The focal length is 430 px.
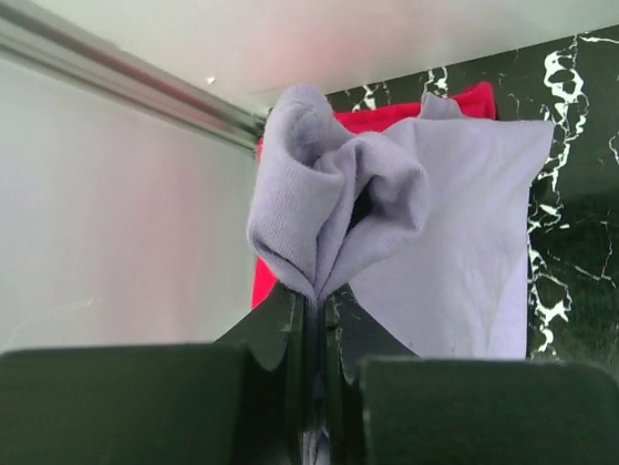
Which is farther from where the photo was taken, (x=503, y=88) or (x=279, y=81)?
(x=279, y=81)

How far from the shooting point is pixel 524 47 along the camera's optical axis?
34.0cm

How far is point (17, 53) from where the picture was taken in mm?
274

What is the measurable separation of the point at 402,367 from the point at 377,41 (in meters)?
0.338

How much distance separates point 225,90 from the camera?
0.407 meters

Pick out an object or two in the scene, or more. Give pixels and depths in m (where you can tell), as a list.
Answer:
- bright pink-red t-shirt [394,117]
- metal rail [101,75]: 0.319 m
- pale lavender t-shirt [455,241]

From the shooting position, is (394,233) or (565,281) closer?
(394,233)

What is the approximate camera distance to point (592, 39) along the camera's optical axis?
317 mm

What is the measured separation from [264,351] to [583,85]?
349 millimetres

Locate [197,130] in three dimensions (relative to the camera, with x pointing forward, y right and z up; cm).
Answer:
(42.0, -10.8, 9.9)

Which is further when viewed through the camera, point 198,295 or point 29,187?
point 198,295

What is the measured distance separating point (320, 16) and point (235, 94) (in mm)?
147

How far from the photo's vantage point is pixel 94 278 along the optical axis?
0.320 meters

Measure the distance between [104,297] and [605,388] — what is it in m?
0.345

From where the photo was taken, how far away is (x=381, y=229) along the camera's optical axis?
132 millimetres

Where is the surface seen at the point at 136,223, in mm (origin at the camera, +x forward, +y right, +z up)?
(355, -141, 8)

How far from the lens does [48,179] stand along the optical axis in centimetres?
29.4

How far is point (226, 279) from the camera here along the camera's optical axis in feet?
1.467
